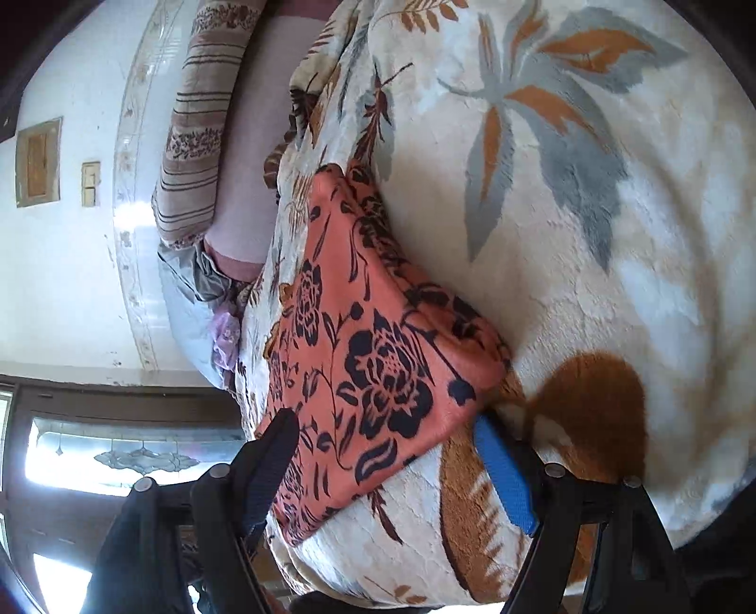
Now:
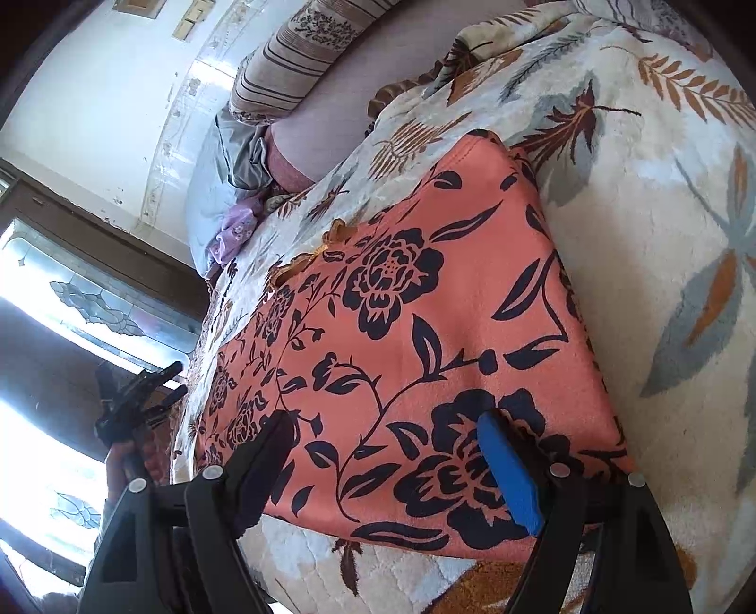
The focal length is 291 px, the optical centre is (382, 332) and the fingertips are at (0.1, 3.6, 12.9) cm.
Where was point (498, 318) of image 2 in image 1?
[351, 281]
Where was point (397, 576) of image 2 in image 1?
[410, 506]
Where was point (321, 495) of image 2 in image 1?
[331, 467]
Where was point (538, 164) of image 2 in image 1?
[369, 159]
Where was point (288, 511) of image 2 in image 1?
[326, 498]
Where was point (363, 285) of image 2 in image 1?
[300, 316]
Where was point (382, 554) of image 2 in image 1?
[394, 494]
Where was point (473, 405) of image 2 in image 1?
[364, 343]
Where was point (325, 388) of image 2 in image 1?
[309, 396]
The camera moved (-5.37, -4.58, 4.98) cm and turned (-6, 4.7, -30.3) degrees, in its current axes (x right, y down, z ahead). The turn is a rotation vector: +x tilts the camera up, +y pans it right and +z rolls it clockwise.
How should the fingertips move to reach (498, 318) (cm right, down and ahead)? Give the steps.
In image 1: (351, 281)
Lens distortion: small
Without the rotation = (351, 281) rotated by (6, -4.7, 30.3) degrees = (366, 234)
Disparity in x = 366 − 498 = -132 px
Pixels from centre = 366 − 382 = -16 px
Depth = (focal length × move right − pixels from centre × move ahead) ÷ disparity = (291 × (-5.37) − (-16) × 4.98) ÷ (-132) = (-1562.67 − (-79.68)) ÷ (-132) = -1482.99 ÷ (-132) = 11.2 cm
Right of the camera ≈ 4.7 cm
Down from the camera ≈ -0.6 cm
From the fingertips = (right, down, depth) − fingertips = (4.7, -0.6, 11.2) − (0.1, 3.6, 12.9) = (4.6, -4.2, -1.7) cm
Would the fingertips close on that exact spot? no
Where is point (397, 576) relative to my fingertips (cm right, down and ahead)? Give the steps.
In image 1: (410, 506)
Lens distortion: too large to triangulate
Depth by eye ≈ 11.0 cm
Right of the camera ≈ 0.7 cm
Down from the camera ≈ 12.6 cm
From the fingertips = (right, down, depth) − fingertips = (0.7, 12.6, 11.0) − (0.1, 3.6, 12.9) = (0.6, 9.0, -1.9) cm
Would the fingertips close on that exact spot? no
